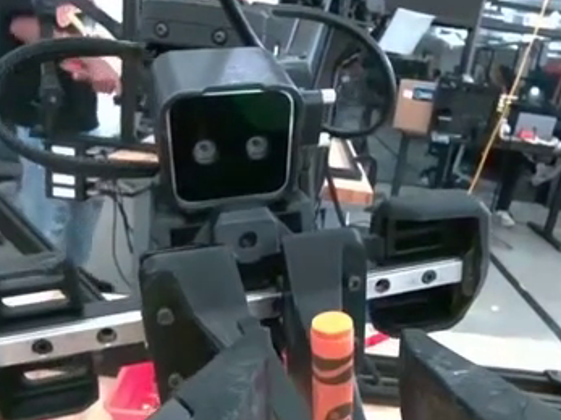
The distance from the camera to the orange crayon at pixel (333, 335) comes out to 101 mm.
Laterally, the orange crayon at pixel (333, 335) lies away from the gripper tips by 3 mm left.
